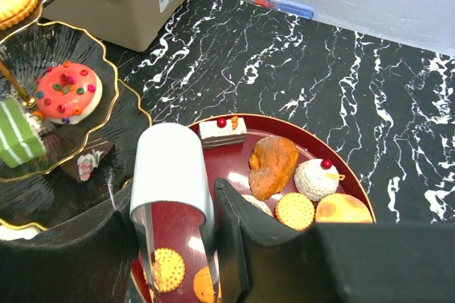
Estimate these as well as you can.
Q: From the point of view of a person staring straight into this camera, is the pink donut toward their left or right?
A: right
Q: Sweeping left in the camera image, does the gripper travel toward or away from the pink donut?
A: toward
